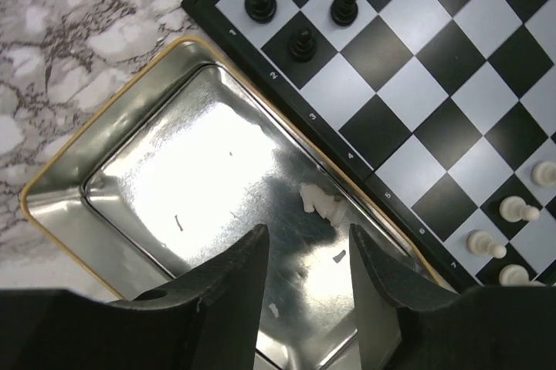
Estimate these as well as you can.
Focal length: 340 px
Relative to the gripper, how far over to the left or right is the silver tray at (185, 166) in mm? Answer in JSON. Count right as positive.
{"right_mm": -76}
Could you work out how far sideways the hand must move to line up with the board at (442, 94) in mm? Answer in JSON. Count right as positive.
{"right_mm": 78}
